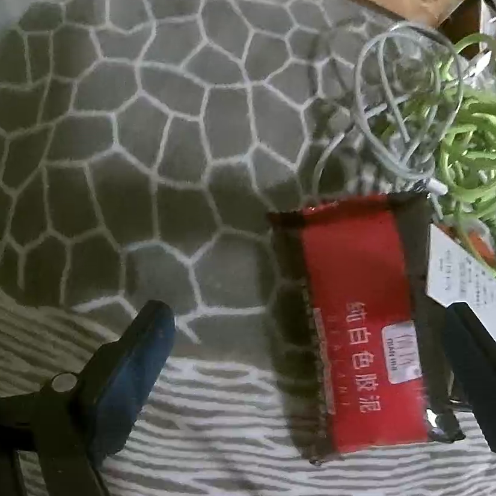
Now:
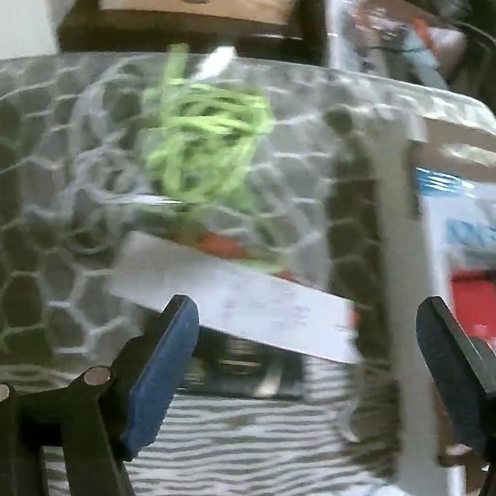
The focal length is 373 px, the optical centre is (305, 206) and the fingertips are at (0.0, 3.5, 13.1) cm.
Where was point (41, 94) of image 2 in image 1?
[275, 14]
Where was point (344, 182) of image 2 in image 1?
out of view
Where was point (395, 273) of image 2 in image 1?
out of view
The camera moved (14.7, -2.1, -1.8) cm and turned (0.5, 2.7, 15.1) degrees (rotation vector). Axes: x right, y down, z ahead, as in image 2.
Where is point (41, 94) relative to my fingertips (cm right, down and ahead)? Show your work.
Same point in image 1: (275, 14)
Lens distortion: too large to triangulate
Depth: about 23.0 cm
Right of the camera: about -20.8 cm
Down from the camera: about -8.9 cm
Offset = (right, down, depth) - fingertips = (-20.8, -8.9, 23.0) - (0.0, 3.5, 13.1) = (-20.8, -12.4, 9.9) cm
Between the fingers? no
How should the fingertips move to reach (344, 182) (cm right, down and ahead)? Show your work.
Same point in image 1: out of view, so can't triangulate
Depth: about 28.3 cm
Right of the camera = (x - centre x) * depth / focal length = (344 - 305) * 28.3 / 373 = 3.0 cm
Down from the camera = (y - centre y) * depth / focal length = (182 - 206) * 28.3 / 373 = -1.8 cm
Offset = (right, down, depth) - fingertips = (3.0, -1.8, 28.3) - (0.0, 3.5, 13.1) = (3.0, -5.3, 15.2) cm
Between the fingers? no
